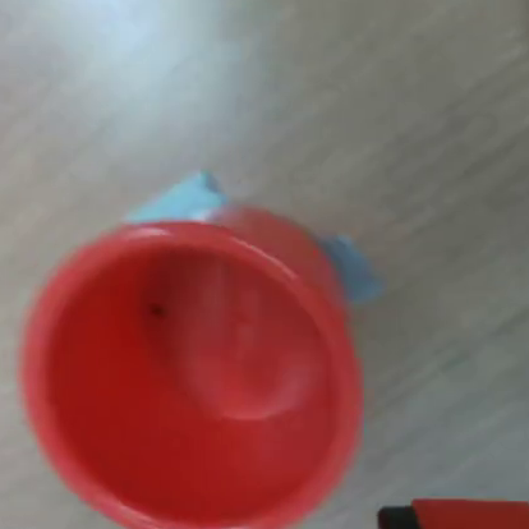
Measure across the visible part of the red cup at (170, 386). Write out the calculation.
Physical span ≈ 9.5 cm
Endpoints: (29, 415), (353, 350)
Apparent span = sqrt((353 - 29)^2 + (415 - 350)^2) = 330 px
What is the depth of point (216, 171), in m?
0.271
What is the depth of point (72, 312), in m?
0.221
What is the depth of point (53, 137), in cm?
27.4
